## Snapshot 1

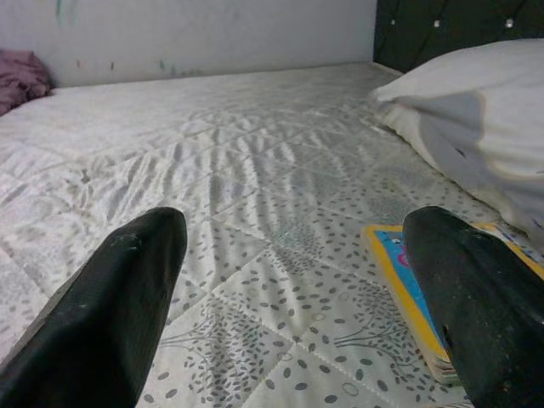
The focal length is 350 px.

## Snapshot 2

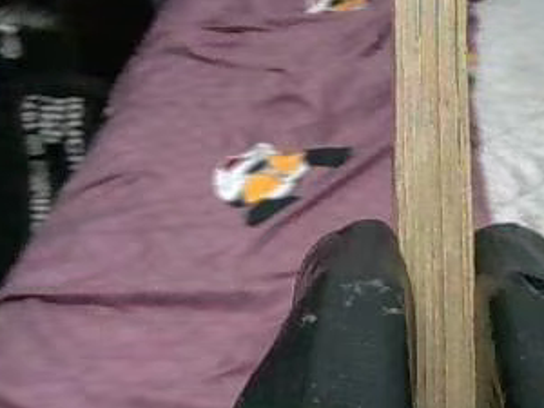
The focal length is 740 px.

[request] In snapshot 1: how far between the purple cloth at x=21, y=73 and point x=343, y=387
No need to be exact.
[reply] 139cm
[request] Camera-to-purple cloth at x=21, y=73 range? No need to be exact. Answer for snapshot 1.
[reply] 115cm
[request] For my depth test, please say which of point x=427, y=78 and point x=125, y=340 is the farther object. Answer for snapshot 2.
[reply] point x=125, y=340
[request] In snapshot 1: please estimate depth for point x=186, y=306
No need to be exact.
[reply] 32cm
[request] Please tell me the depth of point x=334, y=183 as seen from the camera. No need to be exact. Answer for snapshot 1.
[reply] 52cm
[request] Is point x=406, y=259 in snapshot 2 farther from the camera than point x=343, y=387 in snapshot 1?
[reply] no
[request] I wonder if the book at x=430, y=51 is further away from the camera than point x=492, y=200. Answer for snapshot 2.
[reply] no
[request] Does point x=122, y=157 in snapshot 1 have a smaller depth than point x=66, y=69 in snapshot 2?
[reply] yes
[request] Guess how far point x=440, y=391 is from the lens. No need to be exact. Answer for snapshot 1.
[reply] 24cm
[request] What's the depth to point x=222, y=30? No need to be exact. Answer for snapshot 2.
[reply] 99cm
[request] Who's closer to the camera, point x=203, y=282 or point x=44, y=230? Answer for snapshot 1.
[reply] point x=203, y=282
